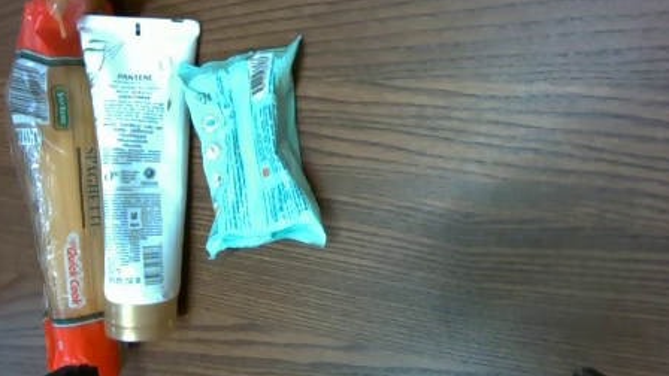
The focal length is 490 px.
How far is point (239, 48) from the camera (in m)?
0.320
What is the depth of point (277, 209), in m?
0.288
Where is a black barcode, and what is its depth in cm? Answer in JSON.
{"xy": [27, 99], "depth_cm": 31.0}
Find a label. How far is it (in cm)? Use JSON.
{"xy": [70, 248], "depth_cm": 32.3}
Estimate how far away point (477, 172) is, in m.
0.275
